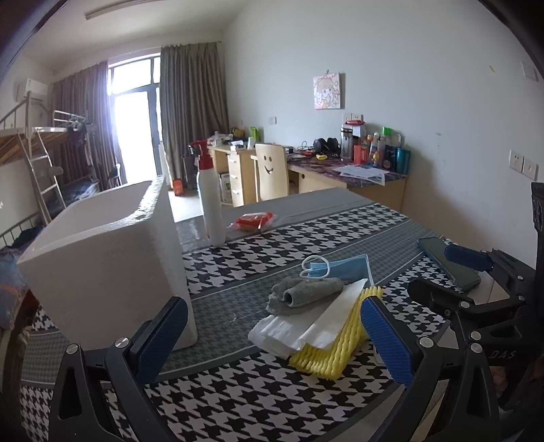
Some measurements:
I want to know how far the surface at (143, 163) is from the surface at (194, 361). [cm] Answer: About 386.3 cm
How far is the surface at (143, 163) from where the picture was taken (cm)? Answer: About 301.4 cm
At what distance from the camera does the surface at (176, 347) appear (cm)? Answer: About 19.5 cm
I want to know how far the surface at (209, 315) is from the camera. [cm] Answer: About 25.0 cm
